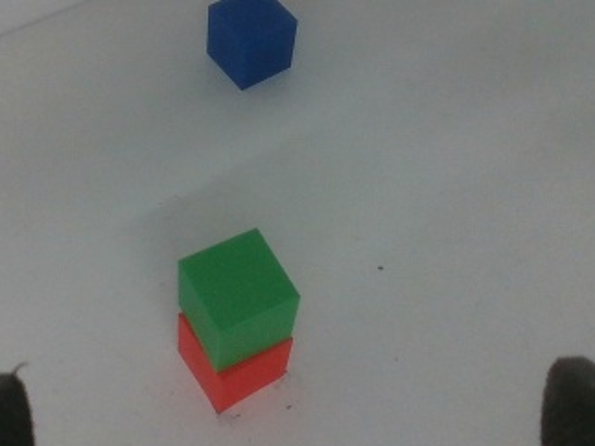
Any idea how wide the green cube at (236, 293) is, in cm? Somewhere near 5.9 centimetres.
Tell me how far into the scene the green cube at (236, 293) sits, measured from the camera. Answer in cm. Around 43.6 centimetres.
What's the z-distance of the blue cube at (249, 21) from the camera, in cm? The blue cube at (249, 21) sits about 63.7 centimetres away.
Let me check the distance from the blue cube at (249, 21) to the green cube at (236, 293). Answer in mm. roughly 277 millimetres
